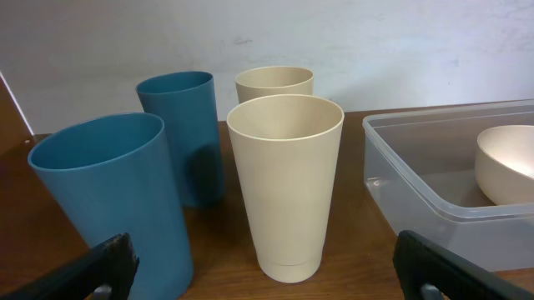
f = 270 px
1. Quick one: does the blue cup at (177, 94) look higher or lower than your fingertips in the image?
Higher.
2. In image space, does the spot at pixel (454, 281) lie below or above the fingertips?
Below.
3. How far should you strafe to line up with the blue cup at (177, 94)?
9.4 cm left.
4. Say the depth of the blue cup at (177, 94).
~28.2 cm.
